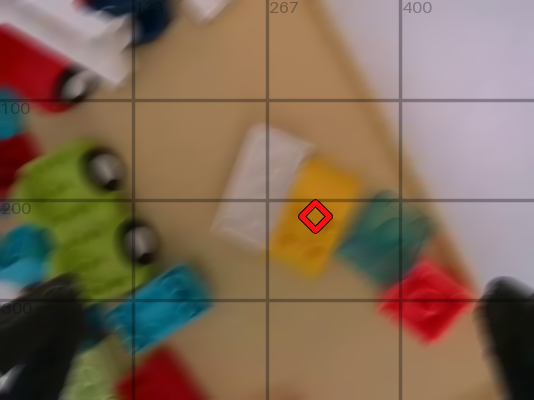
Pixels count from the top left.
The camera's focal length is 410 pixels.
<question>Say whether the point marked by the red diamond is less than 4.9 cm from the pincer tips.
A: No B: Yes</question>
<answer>A</answer>
